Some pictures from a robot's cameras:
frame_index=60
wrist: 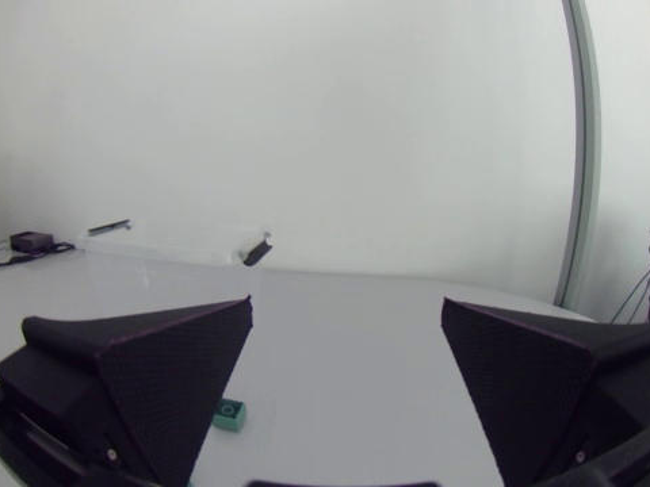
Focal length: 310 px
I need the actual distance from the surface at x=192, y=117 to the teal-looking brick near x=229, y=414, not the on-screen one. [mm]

approx. 759 mm

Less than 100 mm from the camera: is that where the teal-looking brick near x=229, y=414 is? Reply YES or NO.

NO

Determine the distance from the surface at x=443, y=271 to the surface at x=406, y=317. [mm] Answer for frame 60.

approx. 298 mm

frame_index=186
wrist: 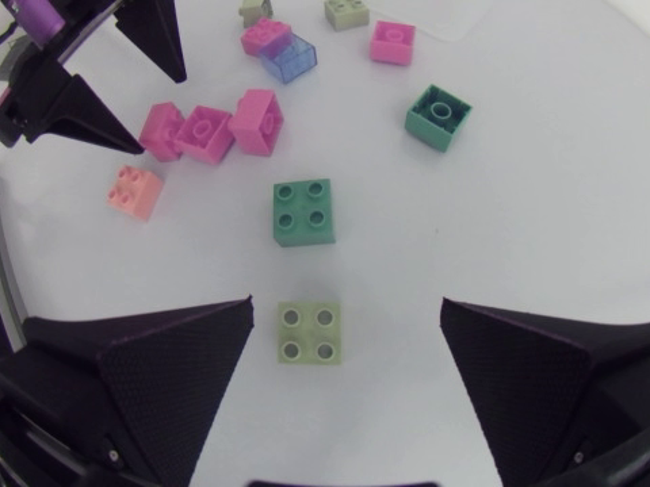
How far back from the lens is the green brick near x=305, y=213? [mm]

approx. 159 mm

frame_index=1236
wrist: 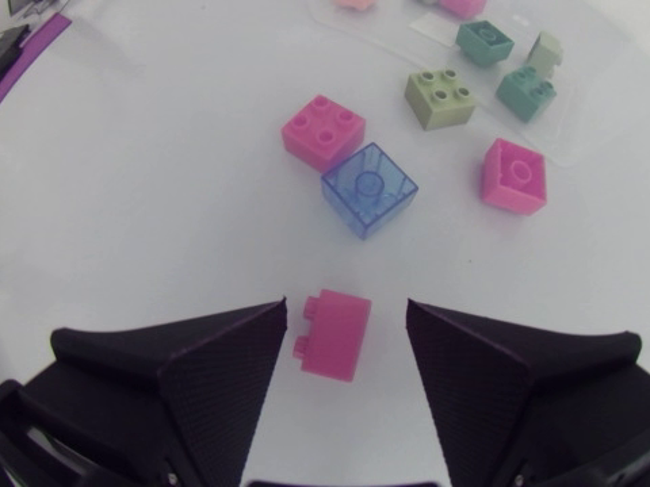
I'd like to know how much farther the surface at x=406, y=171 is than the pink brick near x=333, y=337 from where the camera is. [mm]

approx. 52 mm

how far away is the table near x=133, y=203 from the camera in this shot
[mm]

approx. 161 mm

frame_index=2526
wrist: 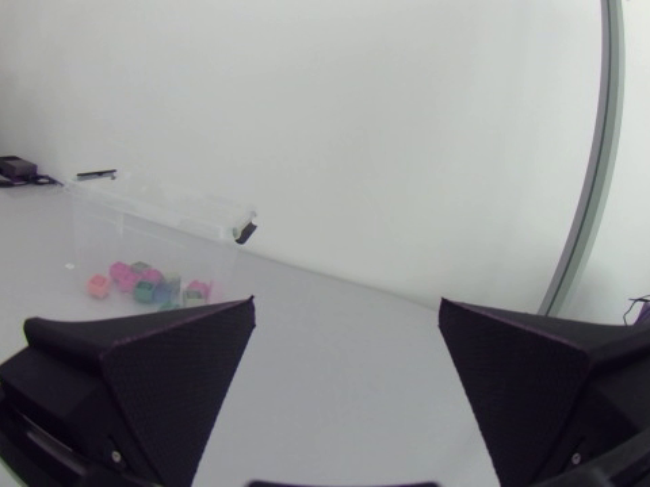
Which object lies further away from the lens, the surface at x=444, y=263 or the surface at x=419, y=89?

the surface at x=444, y=263

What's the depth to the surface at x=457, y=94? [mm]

approx. 669 mm

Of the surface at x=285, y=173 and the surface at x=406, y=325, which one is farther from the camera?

the surface at x=285, y=173

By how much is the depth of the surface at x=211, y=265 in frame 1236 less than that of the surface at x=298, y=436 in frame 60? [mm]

134 mm

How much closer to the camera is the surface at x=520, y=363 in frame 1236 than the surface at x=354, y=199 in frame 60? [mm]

733 mm

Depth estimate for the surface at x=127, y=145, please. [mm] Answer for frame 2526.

approx. 744 mm

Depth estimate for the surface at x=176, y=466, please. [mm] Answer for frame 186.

approx. 53 mm

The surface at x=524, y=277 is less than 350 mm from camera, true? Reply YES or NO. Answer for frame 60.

NO

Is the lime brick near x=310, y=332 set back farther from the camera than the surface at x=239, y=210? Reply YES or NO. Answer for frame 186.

NO

